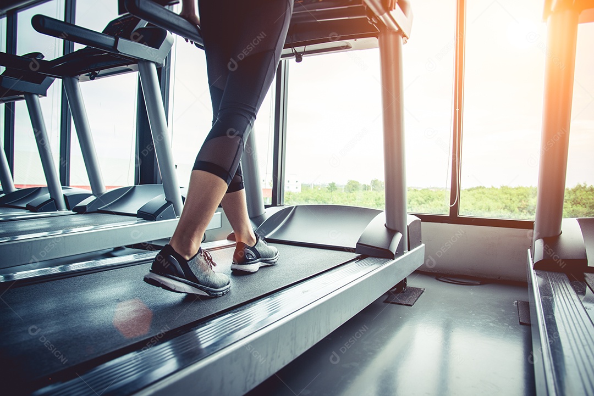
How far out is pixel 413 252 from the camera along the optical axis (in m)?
1.89

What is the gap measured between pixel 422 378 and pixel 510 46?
2.02 meters

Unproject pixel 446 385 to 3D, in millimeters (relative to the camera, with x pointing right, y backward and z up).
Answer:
(409, -1013, -513)

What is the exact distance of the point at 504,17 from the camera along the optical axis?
2193mm

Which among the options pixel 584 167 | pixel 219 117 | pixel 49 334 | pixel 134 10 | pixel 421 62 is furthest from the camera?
pixel 421 62

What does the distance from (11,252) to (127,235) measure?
58 cm

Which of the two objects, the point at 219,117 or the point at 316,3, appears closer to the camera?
the point at 219,117

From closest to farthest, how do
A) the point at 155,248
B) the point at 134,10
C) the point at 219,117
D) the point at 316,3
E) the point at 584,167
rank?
the point at 219,117
the point at 134,10
the point at 316,3
the point at 584,167
the point at 155,248

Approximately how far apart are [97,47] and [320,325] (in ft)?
6.45

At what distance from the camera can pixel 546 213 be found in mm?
1625

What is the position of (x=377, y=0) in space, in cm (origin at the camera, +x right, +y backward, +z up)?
(32, -145, 78)

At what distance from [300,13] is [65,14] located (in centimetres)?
386

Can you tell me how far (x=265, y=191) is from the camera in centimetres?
319

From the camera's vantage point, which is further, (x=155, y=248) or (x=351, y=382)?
(x=155, y=248)

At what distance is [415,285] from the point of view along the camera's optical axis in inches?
81.1

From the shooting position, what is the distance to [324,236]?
2037mm

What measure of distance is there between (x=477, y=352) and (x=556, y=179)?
873 millimetres

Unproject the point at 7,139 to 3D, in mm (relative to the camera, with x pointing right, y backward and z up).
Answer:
(-3489, -4457, 709)

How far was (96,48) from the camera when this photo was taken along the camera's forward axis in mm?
2139

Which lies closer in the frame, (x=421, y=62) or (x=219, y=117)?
(x=219, y=117)

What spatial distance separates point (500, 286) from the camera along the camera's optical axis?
6.61 ft

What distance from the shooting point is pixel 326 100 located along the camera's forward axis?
111 inches

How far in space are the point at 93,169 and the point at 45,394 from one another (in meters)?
2.73
